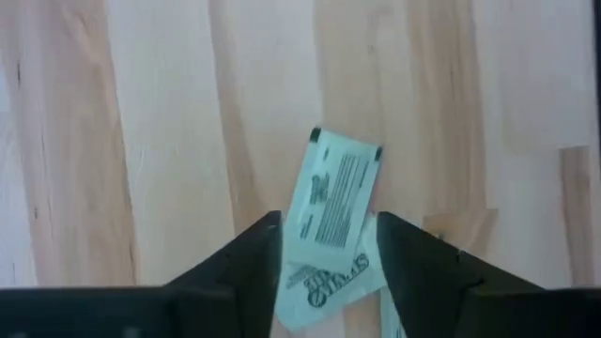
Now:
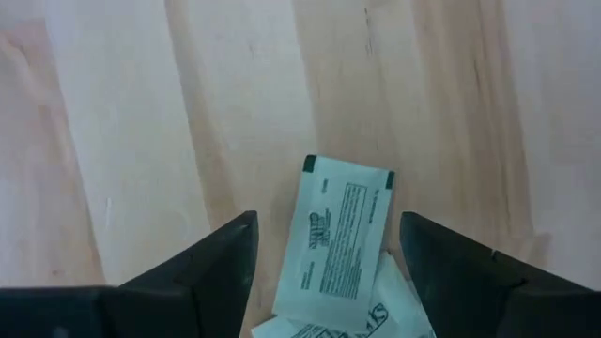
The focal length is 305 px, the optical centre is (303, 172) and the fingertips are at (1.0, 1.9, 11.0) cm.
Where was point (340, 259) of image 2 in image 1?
[334, 214]
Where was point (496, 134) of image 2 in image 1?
[463, 124]
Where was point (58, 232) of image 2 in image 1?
[97, 178]
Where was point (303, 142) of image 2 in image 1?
[311, 116]
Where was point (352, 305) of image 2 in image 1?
[340, 253]
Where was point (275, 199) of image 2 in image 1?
[284, 159]
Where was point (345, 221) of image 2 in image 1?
[340, 183]
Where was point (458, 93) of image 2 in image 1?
[437, 87]
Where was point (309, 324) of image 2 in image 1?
[305, 266]
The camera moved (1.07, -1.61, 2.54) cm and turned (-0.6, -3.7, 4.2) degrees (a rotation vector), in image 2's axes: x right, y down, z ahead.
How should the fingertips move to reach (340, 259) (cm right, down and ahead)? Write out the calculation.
Same point in image 1: (334, 214)
Lens distortion: small
With the camera's turn undone = (334, 214) rotated by (0.6, 3.7, -4.2) degrees = (357, 208)
Shift in y = 208 - 259 = -51 px
Pixels from centre = 208 - 172 = 36 px
Depth = (focal length * move down - pixels from centre * move ahead) / shift = (305 * (-1.61) - 36 * 2.54) / (-51) = (-491.05 - 91.44) / (-51) = -582.49 / (-51) = 11.4 cm
Right of the camera = (x - centre x) * depth / focal length = (340 - 303) * 11.4 / 305 = 1.4 cm
Down from the camera = (y - centre y) * depth / focal length = (259 - 172) * 11.4 / 305 = 3.3 cm
From the fingertips = (right, down, depth) - fingertips = (1.4, 3.3, 11.4) - (1.0, 1.9, 11.0) = (0.4, 1.4, 0.4) cm
Would closing now pinch that exact spot? maybe
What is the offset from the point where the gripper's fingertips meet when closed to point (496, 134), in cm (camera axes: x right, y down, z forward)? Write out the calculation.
Same point in image 1: (463, 124)
Lens distortion: small
With the camera's turn undone = (463, 124) rotated by (0.6, 3.7, -4.2) degrees = (485, 106)
Shift in y = 106 - 134 = -28 px
Pixels from centre = 106 - 172 = -66 px
Depth = (focal length * move down - pixels from centre * move ahead) / shift = (305 * (-1.61) - (-66) * 2.54) / (-28) = (-491.05 - (-167.64)) / (-28) = -323.41 / (-28) = 11.6 cm
Right of the camera = (x - centre x) * depth / focal length = (496 - 303) * 11.6 / 305 = 7.3 cm
Down from the camera = (y - centre y) * depth / focal length = (134 - 172) * 11.6 / 305 = -1.4 cm
From the fingertips = (right, down, depth) - fingertips = (7.3, -1.4, 11.6) - (1.0, 1.9, 11.0) = (6.3, -3.3, 0.6) cm
Would closing now pinch that exact spot? no
